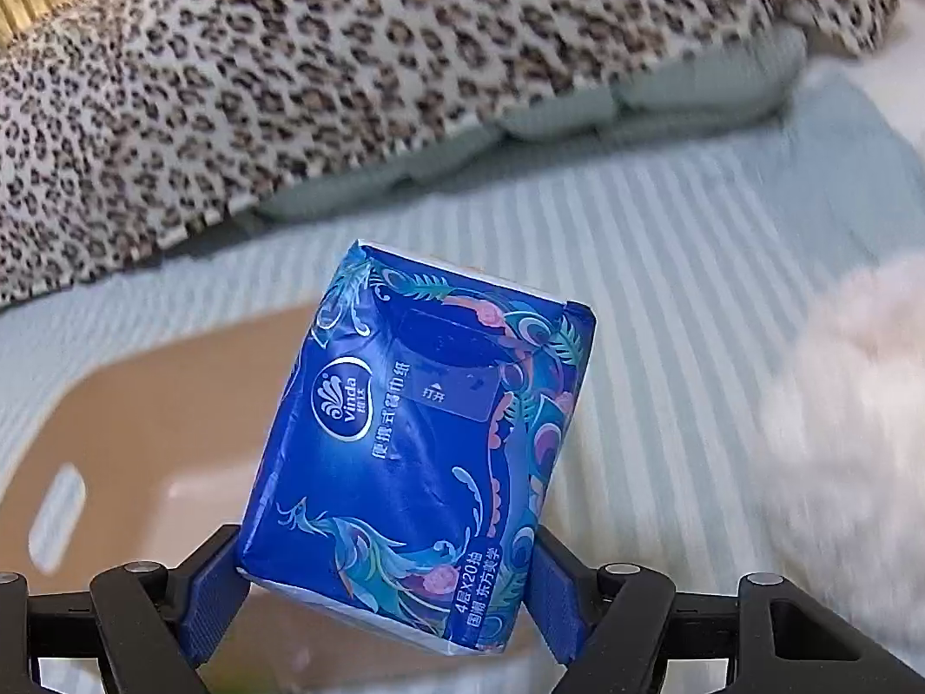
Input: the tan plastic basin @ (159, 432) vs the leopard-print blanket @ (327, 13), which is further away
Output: the leopard-print blanket
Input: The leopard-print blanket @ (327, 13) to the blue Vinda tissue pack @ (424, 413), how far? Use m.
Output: roughly 0.585 metres
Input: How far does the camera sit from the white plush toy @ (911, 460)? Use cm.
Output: roughly 20.2 centimetres
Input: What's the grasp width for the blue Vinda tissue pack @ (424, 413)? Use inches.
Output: roughly 2.3 inches
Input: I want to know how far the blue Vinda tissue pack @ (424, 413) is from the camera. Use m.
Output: roughly 0.131 metres
